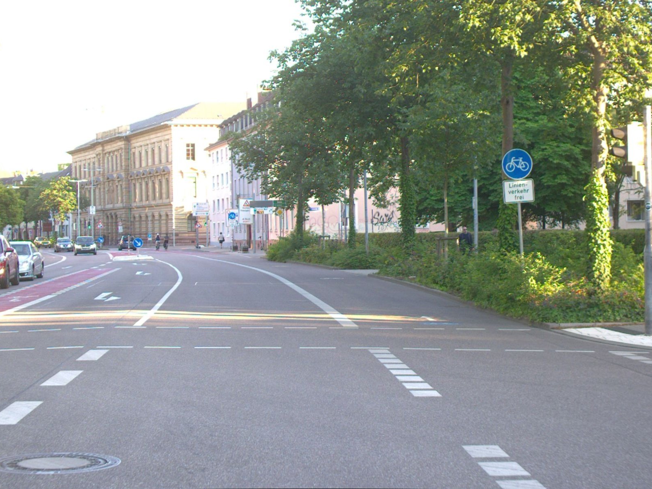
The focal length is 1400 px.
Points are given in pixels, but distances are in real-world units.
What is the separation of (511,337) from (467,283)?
1314cm

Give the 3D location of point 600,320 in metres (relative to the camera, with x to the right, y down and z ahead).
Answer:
(4.39, 1.21, 22.42)

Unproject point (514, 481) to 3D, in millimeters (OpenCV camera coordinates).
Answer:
(1138, 1423, 8482)

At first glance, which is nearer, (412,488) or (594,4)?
(412,488)

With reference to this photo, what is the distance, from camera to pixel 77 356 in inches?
672

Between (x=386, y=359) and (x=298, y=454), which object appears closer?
(x=298, y=454)

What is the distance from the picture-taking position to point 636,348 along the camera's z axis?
1926 cm

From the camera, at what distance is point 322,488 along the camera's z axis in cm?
829

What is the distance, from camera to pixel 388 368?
15.7m

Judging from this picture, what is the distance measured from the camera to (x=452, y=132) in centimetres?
3869

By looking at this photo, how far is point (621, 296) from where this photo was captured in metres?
22.6

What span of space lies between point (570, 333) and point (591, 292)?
7.63ft

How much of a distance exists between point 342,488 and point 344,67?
36.5 metres

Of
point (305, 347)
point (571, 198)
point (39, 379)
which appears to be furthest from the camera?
point (571, 198)

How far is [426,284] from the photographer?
3838cm

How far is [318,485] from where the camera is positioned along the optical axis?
836 centimetres

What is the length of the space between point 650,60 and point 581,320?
5394 millimetres

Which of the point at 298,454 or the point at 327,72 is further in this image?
the point at 327,72

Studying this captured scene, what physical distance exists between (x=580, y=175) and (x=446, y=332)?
48.8 meters

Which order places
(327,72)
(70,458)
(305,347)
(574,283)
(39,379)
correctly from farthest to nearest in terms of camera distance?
(327,72), (574,283), (305,347), (39,379), (70,458)

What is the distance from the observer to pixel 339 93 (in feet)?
151

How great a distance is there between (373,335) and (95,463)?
1189 centimetres

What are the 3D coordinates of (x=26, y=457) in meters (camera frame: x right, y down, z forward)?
(-2.01, 1.42, 9.34)
